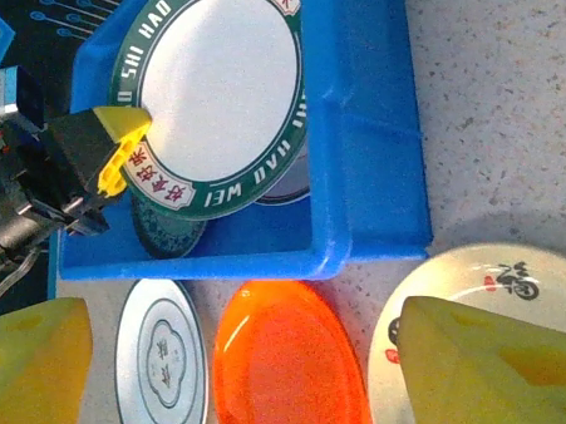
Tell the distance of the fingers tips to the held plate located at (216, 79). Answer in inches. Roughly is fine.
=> 10 inches
